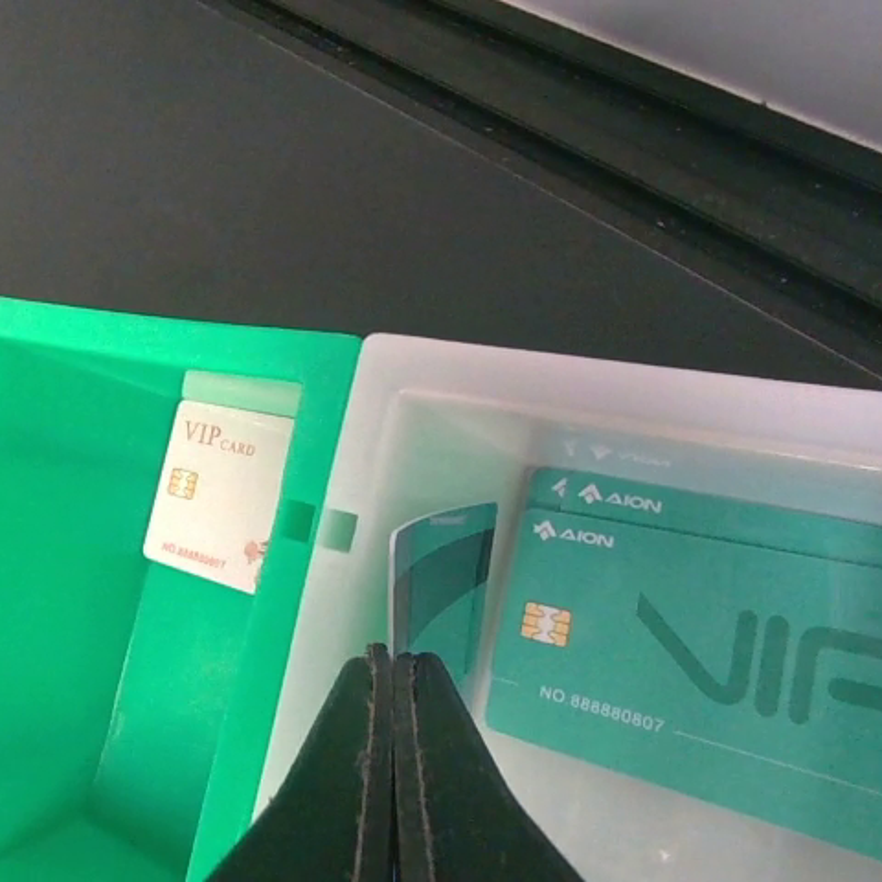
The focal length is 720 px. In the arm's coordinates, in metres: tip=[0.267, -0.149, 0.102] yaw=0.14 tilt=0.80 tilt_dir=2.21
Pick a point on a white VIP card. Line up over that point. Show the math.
White VIP card: pixel (223, 498)
Going straight down, the gripper lands at: (547, 657)
Gap right in the picture ≈ -0.102 m
Gap up in the picture ≈ 0.046 m
Picture right, in the arm's axes = (cos(yaw), sin(yaw)) = (cos(0.14), sin(0.14)) = (0.990, 0.140)
Picture up, in the arm's axes = (-sin(yaw), cos(yaw)) = (-0.140, 0.990)
Move = gap right × picture right + gap up × picture up = -0.102 × (0.990, 0.140) + 0.046 × (-0.140, 0.990) = (-0.107, 0.031) m
Goal = tip + move = (0.267, -0.149) + (-0.107, 0.031) = (0.160, -0.118) m
Distance to move = √((-0.107)² + 0.031²) = 0.111 m
Lined up before the move (within 0.02 m)? 0.111 ≥ 0.02, so no
